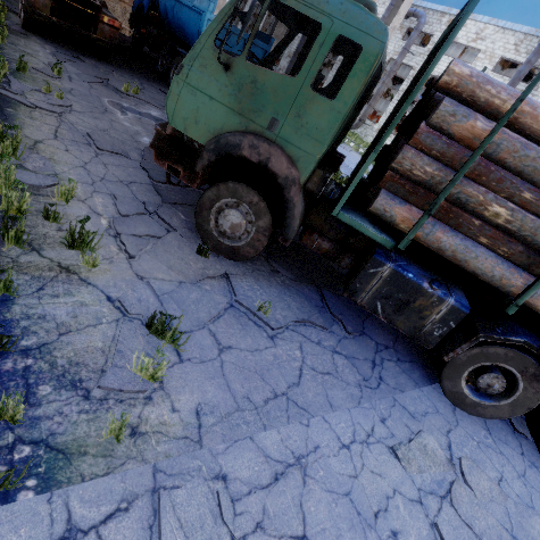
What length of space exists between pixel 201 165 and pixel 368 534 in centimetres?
460

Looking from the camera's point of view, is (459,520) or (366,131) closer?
(459,520)

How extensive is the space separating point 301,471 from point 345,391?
58.5 inches

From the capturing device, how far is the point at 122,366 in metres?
3.28

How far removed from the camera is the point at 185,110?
4.93 metres

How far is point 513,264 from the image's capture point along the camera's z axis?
15.4 ft

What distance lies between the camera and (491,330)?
524cm

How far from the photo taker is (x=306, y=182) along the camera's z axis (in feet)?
16.7

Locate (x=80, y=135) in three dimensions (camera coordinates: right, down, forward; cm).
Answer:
(-374, -263, 677)

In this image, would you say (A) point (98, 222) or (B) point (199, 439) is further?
(A) point (98, 222)

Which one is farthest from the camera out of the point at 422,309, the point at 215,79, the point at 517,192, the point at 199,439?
the point at 422,309

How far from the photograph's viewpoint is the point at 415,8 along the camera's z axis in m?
31.3

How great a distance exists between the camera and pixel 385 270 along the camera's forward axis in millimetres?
4926

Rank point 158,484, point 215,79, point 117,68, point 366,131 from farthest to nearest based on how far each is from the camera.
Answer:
point 366,131, point 117,68, point 215,79, point 158,484

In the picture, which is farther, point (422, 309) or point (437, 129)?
point (422, 309)

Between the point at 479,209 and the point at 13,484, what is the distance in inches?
197

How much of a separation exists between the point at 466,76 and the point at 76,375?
15.8 feet

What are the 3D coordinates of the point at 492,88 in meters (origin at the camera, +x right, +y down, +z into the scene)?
(2.28, -1.88, 3.90)

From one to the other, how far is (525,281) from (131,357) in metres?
4.55

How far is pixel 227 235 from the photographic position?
556 cm

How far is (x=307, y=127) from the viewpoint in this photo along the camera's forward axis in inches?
182

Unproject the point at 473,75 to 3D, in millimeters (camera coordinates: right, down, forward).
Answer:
(2092, -2021, 3906)

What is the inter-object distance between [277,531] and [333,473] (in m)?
0.91
